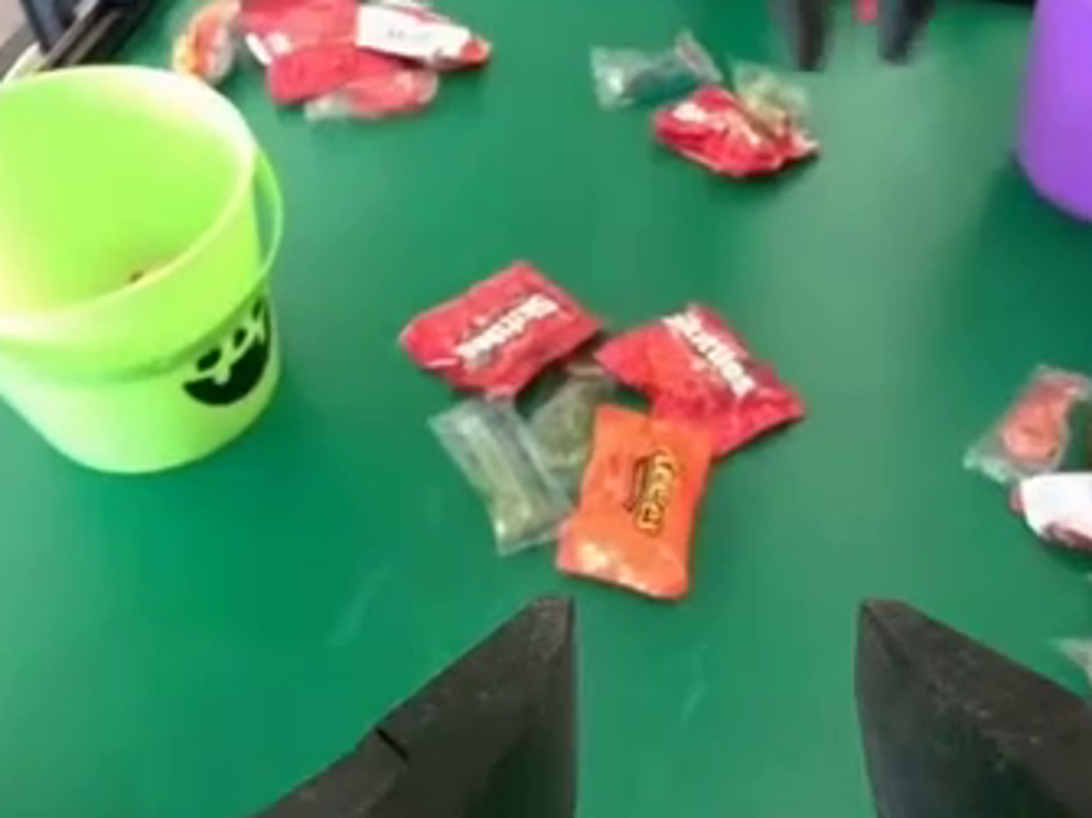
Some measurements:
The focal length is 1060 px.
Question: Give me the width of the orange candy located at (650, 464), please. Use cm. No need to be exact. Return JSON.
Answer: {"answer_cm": 5}

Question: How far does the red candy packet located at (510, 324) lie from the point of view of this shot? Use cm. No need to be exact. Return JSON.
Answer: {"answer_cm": 50}

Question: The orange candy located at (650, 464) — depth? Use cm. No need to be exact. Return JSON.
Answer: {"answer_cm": 45}

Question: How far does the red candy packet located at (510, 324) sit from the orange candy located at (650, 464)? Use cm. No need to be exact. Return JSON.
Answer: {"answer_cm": 11}

